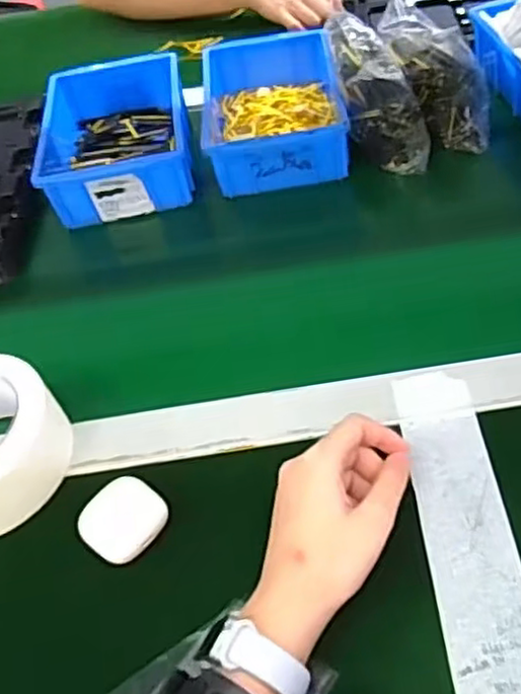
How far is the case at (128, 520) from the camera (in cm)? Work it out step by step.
Opposite edges: (90, 550), (153, 488)
Physical size ≈ 5.5 cm
Apparent size = √((153 − 90)² + (550 − 488)²) = 88 px
Focal length ≈ 680 px
Distance from the camera = focal length × physical size / apparent size = 680 × 5.5 / 88 = 42.5 cm
